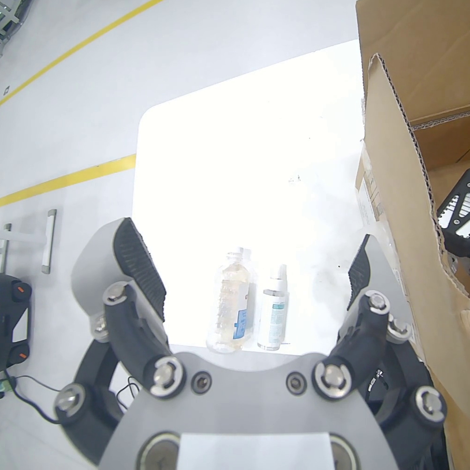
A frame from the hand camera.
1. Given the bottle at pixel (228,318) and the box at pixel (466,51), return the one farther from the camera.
bottle
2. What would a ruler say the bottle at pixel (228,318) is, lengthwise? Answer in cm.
17.8
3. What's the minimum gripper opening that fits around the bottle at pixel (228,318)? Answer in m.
0.056
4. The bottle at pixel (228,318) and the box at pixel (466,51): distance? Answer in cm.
44.0
